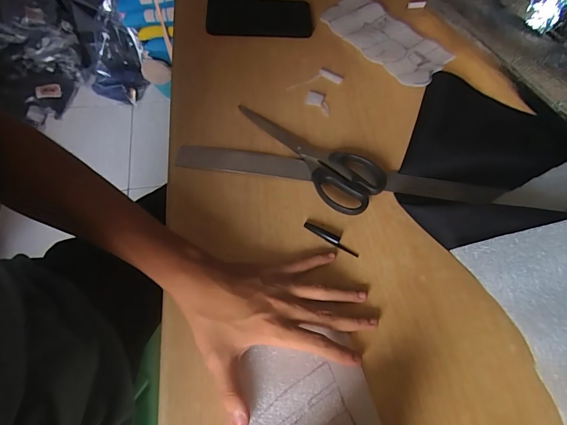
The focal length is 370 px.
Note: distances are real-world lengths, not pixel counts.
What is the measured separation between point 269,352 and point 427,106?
1.157ft

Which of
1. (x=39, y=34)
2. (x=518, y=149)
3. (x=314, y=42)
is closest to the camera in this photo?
(x=518, y=149)

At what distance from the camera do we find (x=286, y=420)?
0.989 feet

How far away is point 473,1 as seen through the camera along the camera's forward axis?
21.28 inches

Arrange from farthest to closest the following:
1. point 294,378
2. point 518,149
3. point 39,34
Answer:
point 39,34 > point 518,149 > point 294,378

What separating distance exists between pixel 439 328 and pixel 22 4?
1639 millimetres

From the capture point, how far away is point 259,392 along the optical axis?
310 mm

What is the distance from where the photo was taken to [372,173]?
42.0 cm

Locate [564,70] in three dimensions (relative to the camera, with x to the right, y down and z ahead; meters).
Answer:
(0.342, -0.173, 0.445)

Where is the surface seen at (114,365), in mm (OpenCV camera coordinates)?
(-196, 177, 422)

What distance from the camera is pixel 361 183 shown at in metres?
0.41

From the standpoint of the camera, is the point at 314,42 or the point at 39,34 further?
the point at 39,34

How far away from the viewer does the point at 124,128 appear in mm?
1448

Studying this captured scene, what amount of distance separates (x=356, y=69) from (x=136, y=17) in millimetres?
988

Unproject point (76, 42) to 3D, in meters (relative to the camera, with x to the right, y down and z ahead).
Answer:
(-0.763, -0.628, 1.347)

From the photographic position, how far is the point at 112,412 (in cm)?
40.1

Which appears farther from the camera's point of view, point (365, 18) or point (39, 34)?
point (39, 34)

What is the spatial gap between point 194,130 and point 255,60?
0.492 feet

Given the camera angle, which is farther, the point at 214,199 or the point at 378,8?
the point at 378,8

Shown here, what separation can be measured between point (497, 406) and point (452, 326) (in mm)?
72

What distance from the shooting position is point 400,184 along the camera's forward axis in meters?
0.42

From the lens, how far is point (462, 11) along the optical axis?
530 mm
